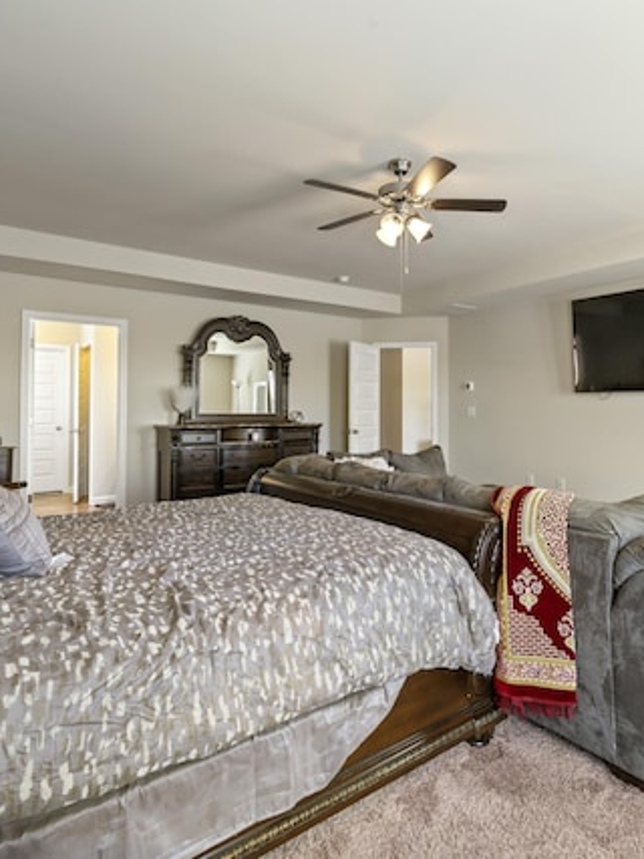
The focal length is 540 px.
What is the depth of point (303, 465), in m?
2.988
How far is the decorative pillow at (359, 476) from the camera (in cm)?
261.9
